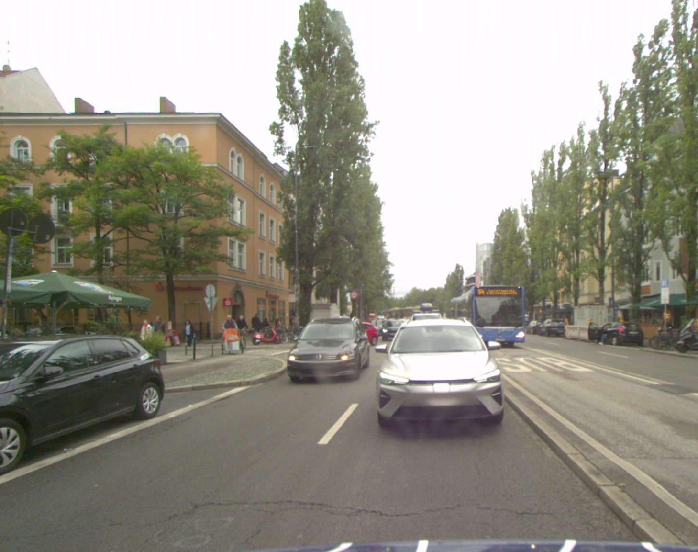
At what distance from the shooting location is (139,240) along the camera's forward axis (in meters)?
36.6

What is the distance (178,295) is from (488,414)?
33.6m

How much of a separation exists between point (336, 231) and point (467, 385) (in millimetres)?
30486

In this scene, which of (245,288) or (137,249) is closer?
(137,249)

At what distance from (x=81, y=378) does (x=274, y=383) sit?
614 centimetres

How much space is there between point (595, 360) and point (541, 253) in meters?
47.2

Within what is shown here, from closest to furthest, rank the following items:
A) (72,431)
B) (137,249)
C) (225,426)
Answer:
(72,431) < (225,426) < (137,249)

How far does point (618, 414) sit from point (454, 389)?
298 centimetres

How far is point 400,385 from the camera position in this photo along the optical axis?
5430mm

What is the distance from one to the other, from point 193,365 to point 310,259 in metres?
20.4

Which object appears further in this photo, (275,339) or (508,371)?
(275,339)

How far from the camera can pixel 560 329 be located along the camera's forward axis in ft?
115

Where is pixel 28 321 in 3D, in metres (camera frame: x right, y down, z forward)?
(-25.03, 3.88, 39.77)

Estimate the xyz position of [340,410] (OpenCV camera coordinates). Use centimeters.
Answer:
(-12, 253, 818)

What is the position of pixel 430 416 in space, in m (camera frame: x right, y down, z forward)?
(1.00, 1.69, 5.01)

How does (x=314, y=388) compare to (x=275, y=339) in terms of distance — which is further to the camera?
(x=275, y=339)

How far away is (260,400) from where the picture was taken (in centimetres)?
955

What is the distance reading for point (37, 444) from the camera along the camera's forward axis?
5516 millimetres

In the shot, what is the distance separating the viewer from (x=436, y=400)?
201 inches

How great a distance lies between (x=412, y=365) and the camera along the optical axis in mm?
6050

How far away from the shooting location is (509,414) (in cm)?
678

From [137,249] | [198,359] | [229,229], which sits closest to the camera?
[198,359]

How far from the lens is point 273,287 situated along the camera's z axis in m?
46.5
